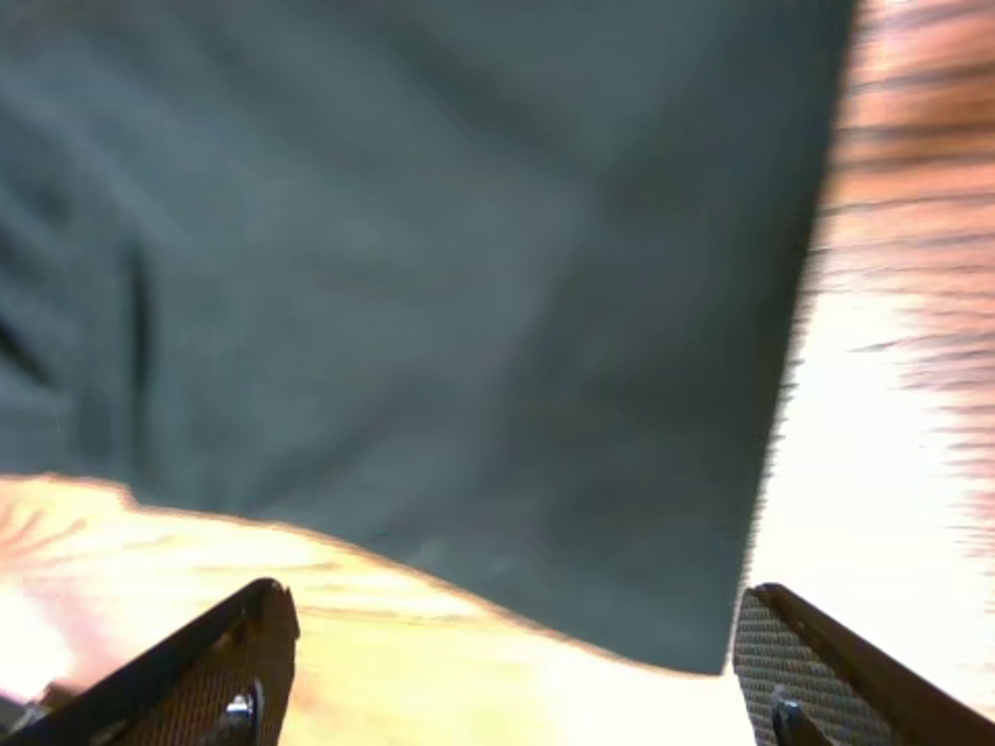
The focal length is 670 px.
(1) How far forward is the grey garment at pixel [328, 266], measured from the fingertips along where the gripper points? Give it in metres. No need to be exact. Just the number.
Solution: 0.09
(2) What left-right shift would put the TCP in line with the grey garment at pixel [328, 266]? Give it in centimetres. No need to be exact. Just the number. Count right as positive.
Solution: -5
